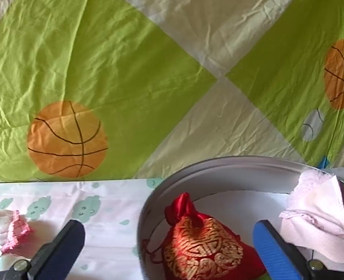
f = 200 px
[request] Less than 230mm from the camera: is that where the red pouch at (x=203, y=256) is?
[reply] Yes.
[request] closer to camera: the surface at (x=170, y=260) or the surface at (x=237, y=34)?
[reply] The surface at (x=170, y=260) sits closer.
[request] What's the depth of the surface at (x=252, y=2) in this frame (mm)?
[reply] Looks like 247mm.
